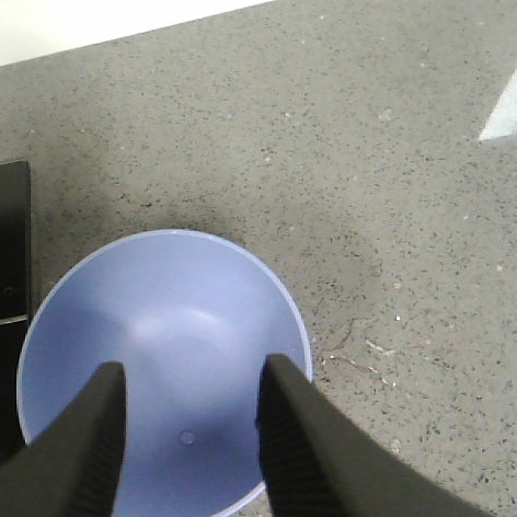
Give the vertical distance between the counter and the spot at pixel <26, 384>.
Relative to the counter, the height of the spot at pixel <26, 384> is 7.0 cm.

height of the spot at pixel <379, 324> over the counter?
Measured up from the counter, the spot at pixel <379, 324> is at 0.0 cm.

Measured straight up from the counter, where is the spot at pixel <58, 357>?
The spot at pixel <58, 357> is 5.0 cm above the counter.

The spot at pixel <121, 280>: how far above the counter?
The spot at pixel <121, 280> is 4.7 cm above the counter.

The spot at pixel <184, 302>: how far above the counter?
Relative to the counter, the height of the spot at pixel <184, 302> is 1.7 cm.

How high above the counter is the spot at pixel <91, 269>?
Relative to the counter, the height of the spot at pixel <91, 269> is 6.4 cm.

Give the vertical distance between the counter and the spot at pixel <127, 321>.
Measured up from the counter, the spot at pixel <127, 321> is at 2.3 cm.

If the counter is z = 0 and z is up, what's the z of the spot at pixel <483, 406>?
Measured up from the counter, the spot at pixel <483, 406> is at 0.0 cm.

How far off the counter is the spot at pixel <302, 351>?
Relative to the counter, the height of the spot at pixel <302, 351> is 6.9 cm.

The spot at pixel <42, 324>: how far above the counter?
Relative to the counter, the height of the spot at pixel <42, 324> is 6.8 cm.

